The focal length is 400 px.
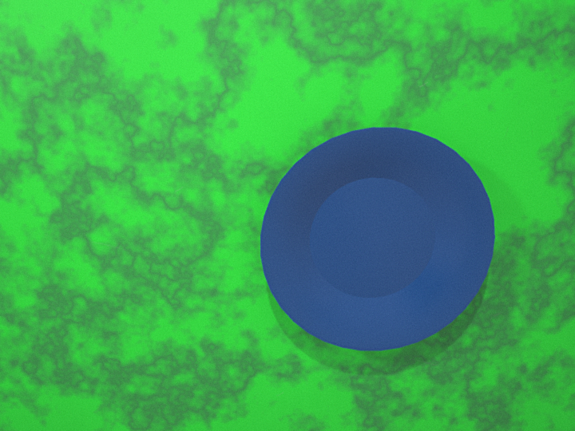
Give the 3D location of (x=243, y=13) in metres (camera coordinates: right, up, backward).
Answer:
(-0.031, 0.140, -0.278)

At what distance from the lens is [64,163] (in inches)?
11.90

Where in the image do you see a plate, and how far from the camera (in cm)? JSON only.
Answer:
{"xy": [377, 239], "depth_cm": 31.3}

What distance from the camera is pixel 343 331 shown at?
0.318 metres

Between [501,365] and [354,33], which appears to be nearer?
[354,33]

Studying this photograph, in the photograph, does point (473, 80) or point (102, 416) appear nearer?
point (473, 80)

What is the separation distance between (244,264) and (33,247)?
168 millimetres

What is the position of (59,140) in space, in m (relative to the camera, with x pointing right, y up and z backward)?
(-0.169, 0.056, -0.298)

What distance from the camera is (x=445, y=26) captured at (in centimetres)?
28.1

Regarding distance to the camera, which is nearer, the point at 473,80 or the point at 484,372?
the point at 473,80

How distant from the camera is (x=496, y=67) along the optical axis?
28.7 cm

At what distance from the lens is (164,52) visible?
28.4 centimetres

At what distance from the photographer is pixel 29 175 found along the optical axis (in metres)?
0.304

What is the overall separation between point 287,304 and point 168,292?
0.326 ft

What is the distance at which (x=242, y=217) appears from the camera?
313 millimetres

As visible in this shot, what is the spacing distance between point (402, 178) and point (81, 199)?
24.5cm

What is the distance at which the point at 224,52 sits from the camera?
0.932ft

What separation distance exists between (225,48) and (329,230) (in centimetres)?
15.3
